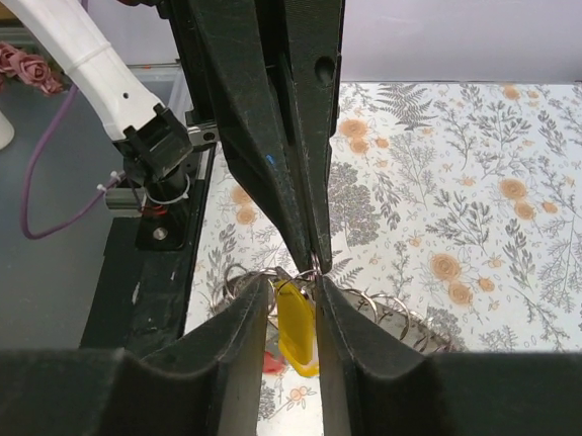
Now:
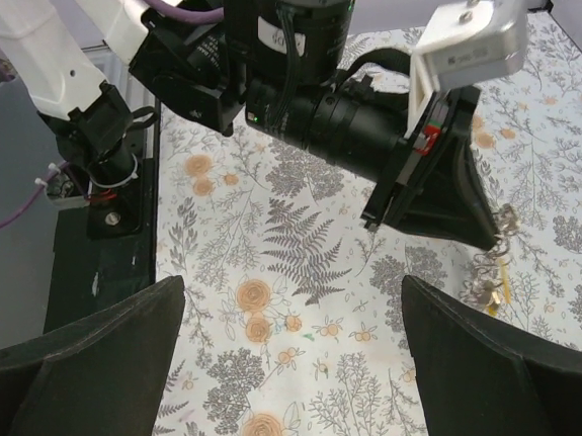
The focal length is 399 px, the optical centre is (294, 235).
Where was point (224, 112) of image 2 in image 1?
moved
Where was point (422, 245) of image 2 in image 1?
[445, 307]
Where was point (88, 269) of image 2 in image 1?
[131, 277]
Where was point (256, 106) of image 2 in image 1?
moved
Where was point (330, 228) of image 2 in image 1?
[358, 275]
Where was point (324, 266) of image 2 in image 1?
hidden
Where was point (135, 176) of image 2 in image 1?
[186, 196]
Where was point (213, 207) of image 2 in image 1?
[251, 237]
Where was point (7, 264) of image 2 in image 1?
[62, 260]
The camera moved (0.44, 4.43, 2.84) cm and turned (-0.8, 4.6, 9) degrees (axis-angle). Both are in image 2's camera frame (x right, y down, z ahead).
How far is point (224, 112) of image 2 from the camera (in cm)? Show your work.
In image 1: it moved, so can't triangulate
Depth ≈ 27.5 cm
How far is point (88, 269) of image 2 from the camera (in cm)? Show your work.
In image 1: (131, 277)
Lens distortion: small
Without the rotation = (131, 277) rotated by (0.8, -4.6, -9) degrees = (101, 301)
Shift in y = 301 - 269 = 32 px
Pixels from centre = 301 - 235 = 66 px
Depth = (focal length · move down - pixels from centre · move ahead) / shift = (399 · 4.43 - 66 · 2.84) / 32 = (1767.57 - 187.44) / 32 = 1580.13 / 32 = 49.4 cm
